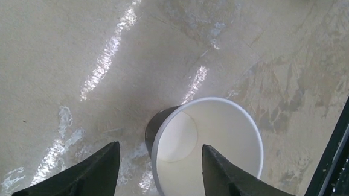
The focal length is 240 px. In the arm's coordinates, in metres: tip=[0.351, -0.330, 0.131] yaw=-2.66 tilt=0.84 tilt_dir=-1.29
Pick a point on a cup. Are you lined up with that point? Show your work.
Cup: at (187, 175)
Where the gripper would land if lowered vertically: (156, 145)
Error right in the picture ~ 0.052 m
Error up in the picture ~ -0.052 m
Picture right, in the arm's axes = (cos(yaw), sin(yaw)) = (cos(-2.66), sin(-2.66)) = (-0.886, -0.463)
Picture up, in the arm's axes = (-sin(yaw), cos(yaw)) = (0.463, -0.886)
Move = error right * picture right + error up * picture up = 0.052 * (-0.886, -0.463) + (-0.052) * (0.463, -0.886) = (-0.070, 0.022) m
Goal = tip + move = (0.351, -0.330) + (-0.070, 0.022) = (0.281, -0.308) m
Distance to move = sqrt((-0.070)**2 + 0.022**2) = 0.073 m
Lined up (within 0.02 m)? 0.073 >= 0.02, so no
